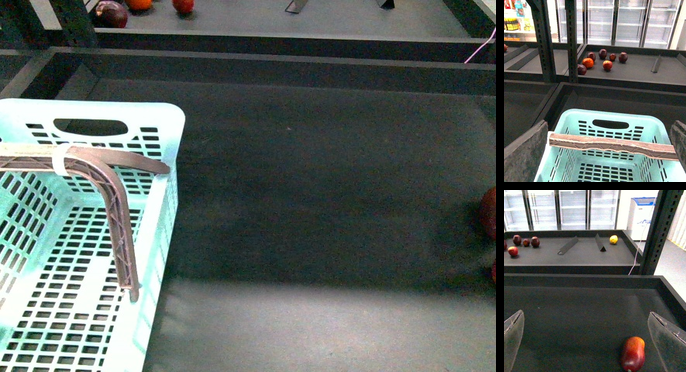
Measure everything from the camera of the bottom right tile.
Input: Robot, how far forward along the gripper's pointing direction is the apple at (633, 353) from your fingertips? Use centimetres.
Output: 19.9 centimetres
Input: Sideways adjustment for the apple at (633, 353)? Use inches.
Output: right: 6.5 inches
